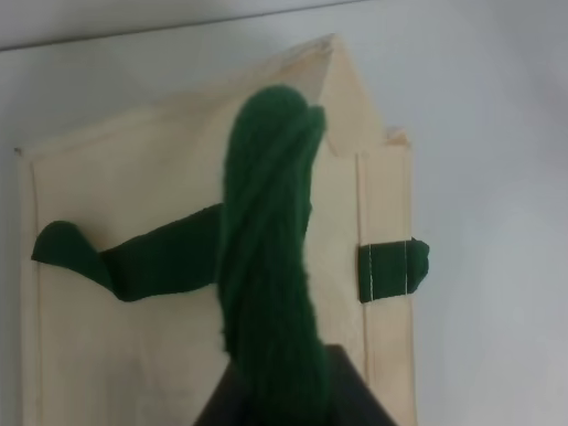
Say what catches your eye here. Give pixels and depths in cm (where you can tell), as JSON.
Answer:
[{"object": "strap", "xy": [269, 262]}, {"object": "bag", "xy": [132, 328], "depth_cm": 41.8}]

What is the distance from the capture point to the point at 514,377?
0.48 meters

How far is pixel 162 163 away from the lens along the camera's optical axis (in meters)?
0.44

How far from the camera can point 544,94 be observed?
1.784 feet

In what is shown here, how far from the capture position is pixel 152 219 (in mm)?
432

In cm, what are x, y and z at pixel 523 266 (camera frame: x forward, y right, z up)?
(50.6, 17.9, -4.0)

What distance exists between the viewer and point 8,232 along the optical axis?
0.44 meters

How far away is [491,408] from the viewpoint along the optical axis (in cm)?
47.7

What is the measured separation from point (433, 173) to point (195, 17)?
21.1 cm

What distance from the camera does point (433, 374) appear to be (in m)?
0.47

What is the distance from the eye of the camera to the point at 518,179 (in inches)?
20.55

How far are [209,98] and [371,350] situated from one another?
20.3 centimetres

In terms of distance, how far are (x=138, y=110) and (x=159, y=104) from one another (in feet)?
0.05

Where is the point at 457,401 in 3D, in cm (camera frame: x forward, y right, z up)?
(47.3, 12.2, -13.3)

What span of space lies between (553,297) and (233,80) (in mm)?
284
